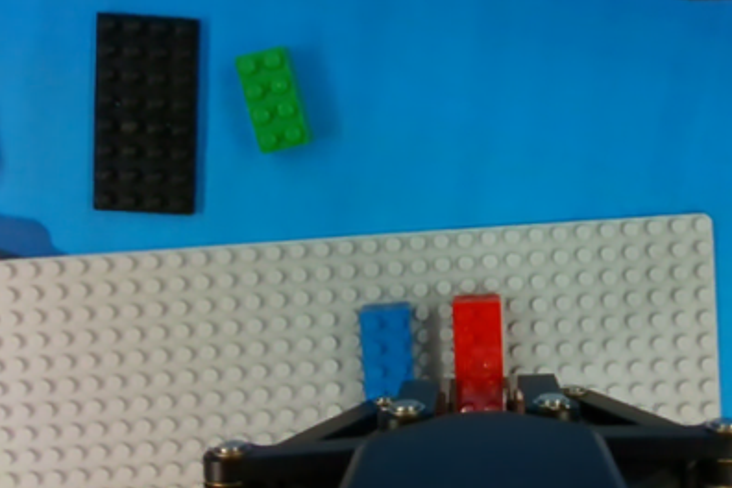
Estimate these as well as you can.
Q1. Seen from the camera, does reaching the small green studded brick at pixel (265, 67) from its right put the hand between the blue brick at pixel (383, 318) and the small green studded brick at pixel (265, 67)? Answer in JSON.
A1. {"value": "yes"}

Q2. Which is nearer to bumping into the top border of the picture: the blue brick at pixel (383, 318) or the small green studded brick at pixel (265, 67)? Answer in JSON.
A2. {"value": "the small green studded brick"}

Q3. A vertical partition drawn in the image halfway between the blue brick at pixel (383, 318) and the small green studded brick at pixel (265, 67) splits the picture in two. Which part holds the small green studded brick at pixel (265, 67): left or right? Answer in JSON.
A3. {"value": "left"}

